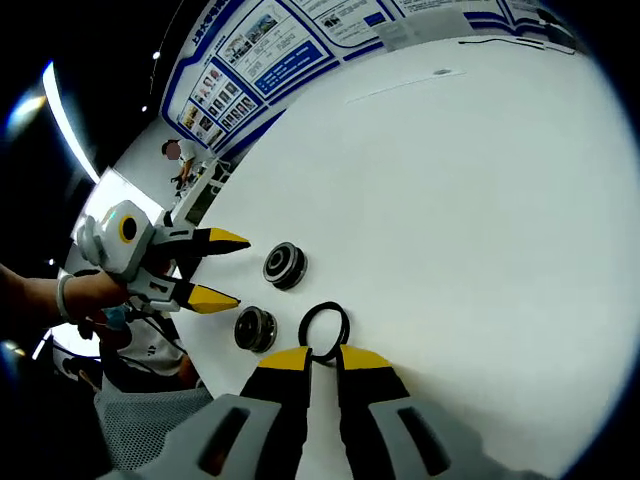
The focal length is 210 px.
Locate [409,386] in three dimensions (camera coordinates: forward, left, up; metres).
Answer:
(0.093, -0.048, -0.077)

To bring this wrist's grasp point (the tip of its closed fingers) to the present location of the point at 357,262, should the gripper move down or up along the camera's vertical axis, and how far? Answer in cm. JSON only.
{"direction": "up", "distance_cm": 5.1}

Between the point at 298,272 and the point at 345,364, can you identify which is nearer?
the point at 345,364

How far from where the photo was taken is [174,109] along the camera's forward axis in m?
2.473

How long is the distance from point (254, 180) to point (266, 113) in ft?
8.550

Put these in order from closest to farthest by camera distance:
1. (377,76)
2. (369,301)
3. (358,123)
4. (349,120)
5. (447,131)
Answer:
(369,301)
(447,131)
(358,123)
(349,120)
(377,76)

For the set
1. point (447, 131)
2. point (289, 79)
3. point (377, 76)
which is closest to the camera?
point (447, 131)

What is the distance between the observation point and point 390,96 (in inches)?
11.72

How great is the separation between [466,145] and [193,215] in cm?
266.0

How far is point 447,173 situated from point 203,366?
0.344 m

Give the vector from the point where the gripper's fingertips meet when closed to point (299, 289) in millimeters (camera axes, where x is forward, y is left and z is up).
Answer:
(59, 26, 25)

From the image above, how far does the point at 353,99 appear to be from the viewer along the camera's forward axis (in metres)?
0.390

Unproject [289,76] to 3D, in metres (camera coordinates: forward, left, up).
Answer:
(1.768, 0.383, 1.908)

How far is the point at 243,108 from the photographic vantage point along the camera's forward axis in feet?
7.670

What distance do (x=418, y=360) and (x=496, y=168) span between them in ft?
0.514

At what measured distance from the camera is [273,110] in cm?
229.6

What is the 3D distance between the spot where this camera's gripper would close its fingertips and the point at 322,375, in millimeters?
27

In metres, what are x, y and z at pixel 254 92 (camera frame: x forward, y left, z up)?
(2.057, 0.882, 1.976)

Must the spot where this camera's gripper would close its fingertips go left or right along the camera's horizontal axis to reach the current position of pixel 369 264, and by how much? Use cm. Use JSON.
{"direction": "right", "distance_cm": 3.0}

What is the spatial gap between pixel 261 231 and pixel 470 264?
0.253 metres

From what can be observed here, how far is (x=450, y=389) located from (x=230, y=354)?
0.679ft

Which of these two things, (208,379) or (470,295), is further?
(208,379)

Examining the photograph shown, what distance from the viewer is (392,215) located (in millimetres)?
165

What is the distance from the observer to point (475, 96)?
17.2 centimetres

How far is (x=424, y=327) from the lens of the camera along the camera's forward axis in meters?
0.107

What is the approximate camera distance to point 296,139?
43.2 cm

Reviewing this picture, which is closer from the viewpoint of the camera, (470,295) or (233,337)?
(470,295)
